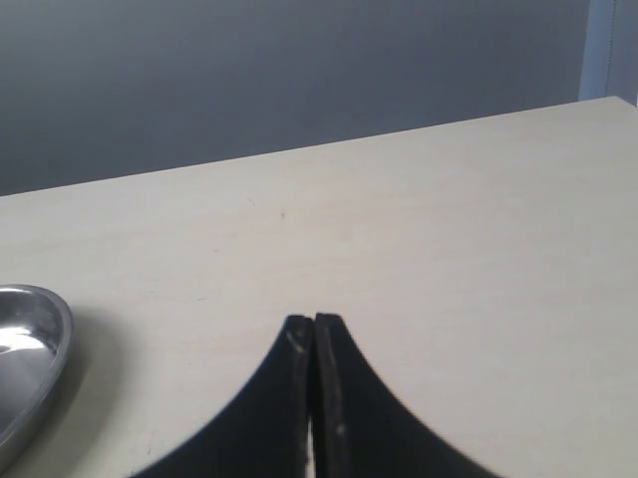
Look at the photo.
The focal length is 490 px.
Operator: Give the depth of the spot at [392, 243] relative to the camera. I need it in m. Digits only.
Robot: 0.432
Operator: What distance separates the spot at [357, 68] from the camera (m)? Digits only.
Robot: 0.824
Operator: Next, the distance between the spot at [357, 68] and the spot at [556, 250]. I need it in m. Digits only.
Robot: 0.530
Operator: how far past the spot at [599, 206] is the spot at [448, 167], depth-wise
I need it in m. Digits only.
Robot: 0.096
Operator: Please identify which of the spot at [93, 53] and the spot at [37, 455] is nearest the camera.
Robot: spot at [37, 455]
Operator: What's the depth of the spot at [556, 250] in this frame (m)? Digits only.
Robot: 0.389
